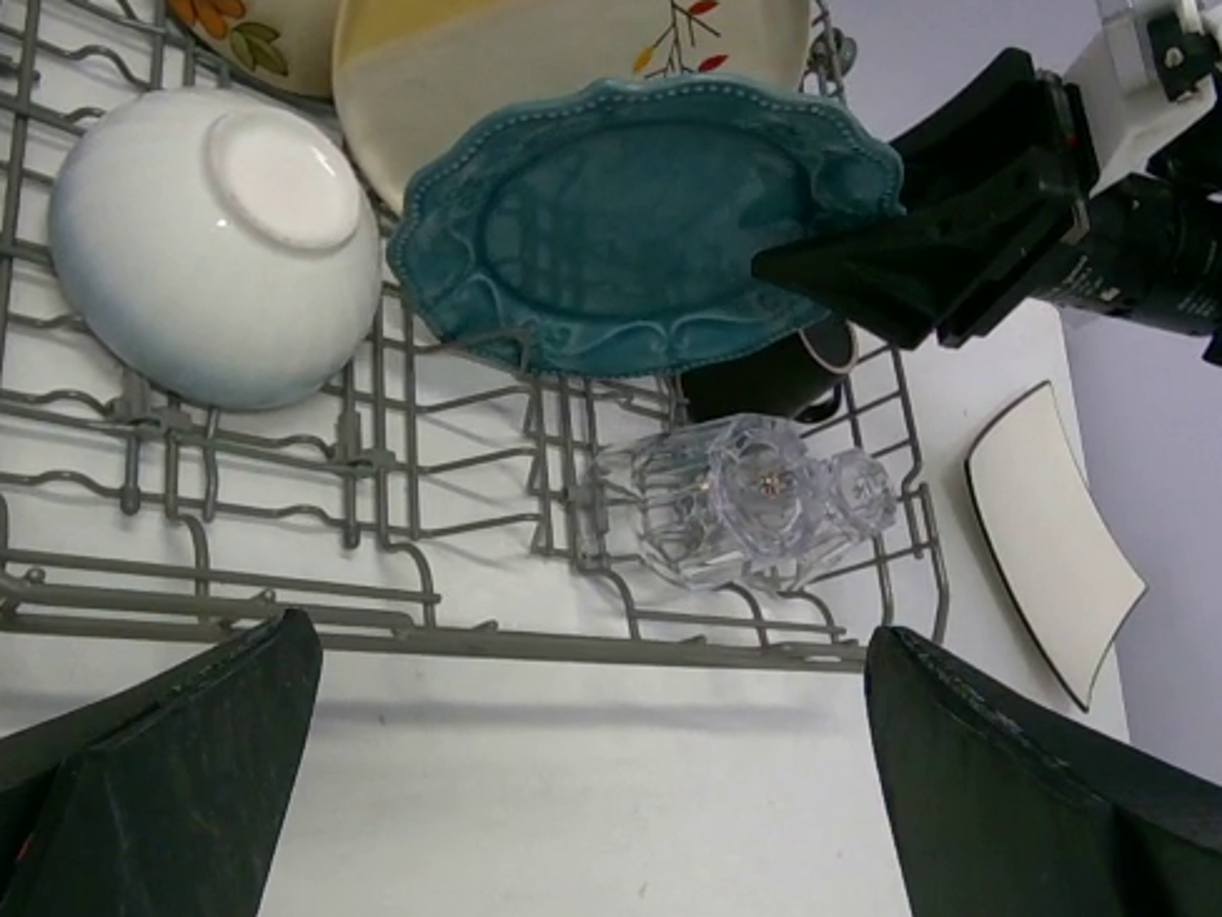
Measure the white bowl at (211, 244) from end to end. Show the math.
Physical size ≈ 10.6 cm
Opposite edges: (111, 352), (327, 135)
Size in pixels = √((327 - 111)² + (352 - 135)²) = 306 px
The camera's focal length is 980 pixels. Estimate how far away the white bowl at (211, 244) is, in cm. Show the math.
Depth = focal length × physical size / size in pixels = 980 × 10.6 / 306 = 33.9 cm
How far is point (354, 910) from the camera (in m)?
0.352
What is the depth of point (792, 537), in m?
0.430
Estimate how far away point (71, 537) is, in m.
0.325
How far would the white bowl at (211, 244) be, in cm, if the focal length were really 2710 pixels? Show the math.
Depth = focal length × physical size / size in pixels = 2710 × 10.6 / 306 = 93.9 cm
